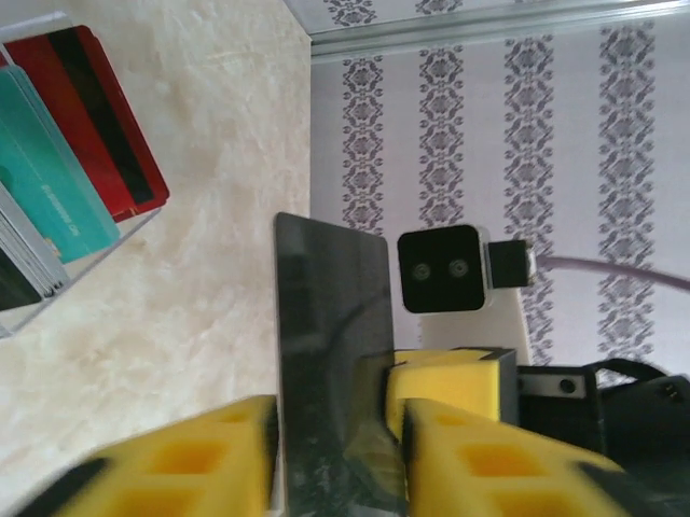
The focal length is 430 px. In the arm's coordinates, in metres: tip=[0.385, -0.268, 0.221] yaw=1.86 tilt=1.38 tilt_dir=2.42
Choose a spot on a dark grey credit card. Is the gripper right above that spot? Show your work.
Dark grey credit card: pixel (329, 345)
Going straight down, the gripper lands at: (329, 415)
Error right in the picture ≈ 0.002 m
Error up in the picture ≈ 0.015 m
Picture right, in the arm's axes = (cos(yaw), sin(yaw)) = (cos(1.86), sin(1.86)) = (-0.285, 0.958)
Picture up, in the arm's axes = (-sin(yaw), cos(yaw)) = (-0.958, -0.285)
Move = error right × picture right + error up × picture up = 0.002 × (-0.285, 0.958) + 0.015 × (-0.958, -0.285) = (-0.015, -0.002) m
New position = tip + move = (0.385, -0.268) + (-0.015, -0.002) = (0.370, -0.270) m
Distance to move = √((-0.015)² + (-0.002)²) = 0.015 m
Lined up (within 0.02 m)? 0.015 < 0.02, so yes
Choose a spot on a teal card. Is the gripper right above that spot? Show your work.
Teal card: pixel (55, 189)
Going straight down, the gripper lands at: (329, 415)
Error right in the picture ≈ 0.056 m (measured parallel to the ground, though from here the point appears left of the landing spot)
Error up in the picture ≈ 0.075 m
Picture right, in the arm's axes = (cos(yaw), sin(yaw)) = (cos(1.86), sin(1.86)) = (-0.285, 0.958)
Picture up, in the arm's axes = (-sin(yaw), cos(yaw)) = (-0.958, -0.285)
Move = error right × picture right + error up × picture up = 0.056 × (-0.285, 0.958) + 0.075 × (-0.958, -0.285) = (-0.088, 0.032) m
New position = tip + move = (0.385, -0.268) + (-0.088, 0.032) = (0.297, -0.236) m
Distance to move = √((-0.088)² + 0.032²) = 0.094 m
Lined up (within 0.02 m)? 0.094 ≥ 0.02, so no
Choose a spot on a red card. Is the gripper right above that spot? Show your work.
Red card: pixel (102, 119)
Going straight down, the gripper lands at: (329, 415)
Error right in the picture ≈ 0.068 m (measured parallel to the ground, though from here the point appears left of the landing spot)
Error up in the picture ≈ 0.111 m
Picture right, in the arm's axes = (cos(yaw), sin(yaw)) = (cos(1.86), sin(1.86)) = (-0.285, 0.958)
Picture up, in the arm's axes = (-sin(yaw), cos(yaw)) = (-0.958, -0.285)
Move = error right × picture right + error up × picture up = 0.068 × (-0.285, 0.958) + 0.111 × (-0.958, -0.285) = (-0.126, 0.034) m
New position = tip + move = (0.385, -0.268) + (-0.126, 0.034) = (0.259, -0.234) m
Distance to move = √((-0.126)² + 0.034²) = 0.131 m
Lined up (within 0.02 m)? 0.131 ≥ 0.02, so no
